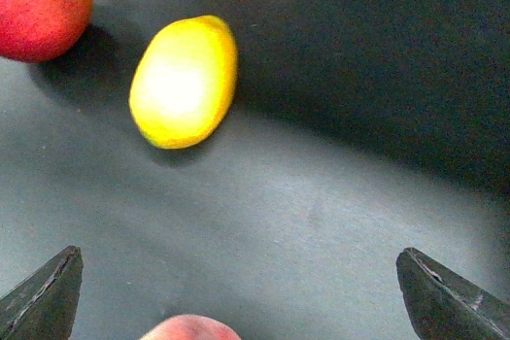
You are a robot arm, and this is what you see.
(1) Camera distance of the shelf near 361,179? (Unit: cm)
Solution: 21.8 cm
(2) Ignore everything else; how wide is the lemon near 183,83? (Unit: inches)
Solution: 2.3 in
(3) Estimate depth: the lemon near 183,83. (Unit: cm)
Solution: 20.2 cm
